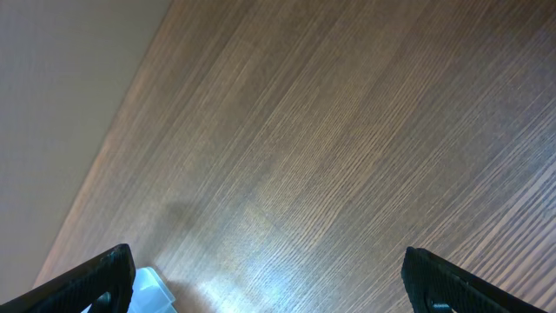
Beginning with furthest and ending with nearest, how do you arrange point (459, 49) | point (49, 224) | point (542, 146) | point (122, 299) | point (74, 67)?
point (49, 224) > point (74, 67) > point (459, 49) > point (542, 146) > point (122, 299)

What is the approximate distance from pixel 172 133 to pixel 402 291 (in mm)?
362

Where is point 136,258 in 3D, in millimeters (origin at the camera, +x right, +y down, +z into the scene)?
(-218, 162, 440)

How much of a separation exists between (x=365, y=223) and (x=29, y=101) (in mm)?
456

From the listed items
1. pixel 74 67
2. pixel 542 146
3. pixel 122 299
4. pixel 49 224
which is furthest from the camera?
pixel 49 224

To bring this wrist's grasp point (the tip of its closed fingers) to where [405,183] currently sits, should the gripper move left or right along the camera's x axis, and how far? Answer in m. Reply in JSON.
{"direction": "right", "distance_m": 0.137}

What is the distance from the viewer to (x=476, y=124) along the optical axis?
0.274 metres

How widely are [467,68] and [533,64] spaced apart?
5.1 centimetres

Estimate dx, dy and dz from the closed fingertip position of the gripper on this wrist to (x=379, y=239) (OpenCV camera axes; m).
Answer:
(0.112, 0.056, 0.209)

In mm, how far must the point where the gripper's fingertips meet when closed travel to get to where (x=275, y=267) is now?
274

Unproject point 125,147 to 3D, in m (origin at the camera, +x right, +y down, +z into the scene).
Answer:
(-0.247, -0.013, 0.462)

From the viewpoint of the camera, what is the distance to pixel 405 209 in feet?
0.968

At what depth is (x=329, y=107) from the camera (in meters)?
0.333

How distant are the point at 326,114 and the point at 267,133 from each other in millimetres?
79

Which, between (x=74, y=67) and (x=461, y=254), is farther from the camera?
(x=74, y=67)

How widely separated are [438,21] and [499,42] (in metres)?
0.060

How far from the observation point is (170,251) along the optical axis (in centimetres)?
41.4

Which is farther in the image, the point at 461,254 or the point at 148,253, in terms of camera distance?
the point at 148,253

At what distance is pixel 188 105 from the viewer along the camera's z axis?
1.359ft

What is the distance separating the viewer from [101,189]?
480 millimetres

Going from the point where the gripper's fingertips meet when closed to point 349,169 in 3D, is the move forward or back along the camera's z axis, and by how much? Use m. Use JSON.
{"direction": "forward", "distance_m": 0.225}

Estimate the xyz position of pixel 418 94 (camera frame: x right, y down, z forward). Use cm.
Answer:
(15.1, -6.4, 29.6)

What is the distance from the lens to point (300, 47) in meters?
0.351

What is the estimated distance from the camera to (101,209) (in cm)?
47.8

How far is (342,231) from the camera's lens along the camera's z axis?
319mm

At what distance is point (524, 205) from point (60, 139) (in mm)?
592
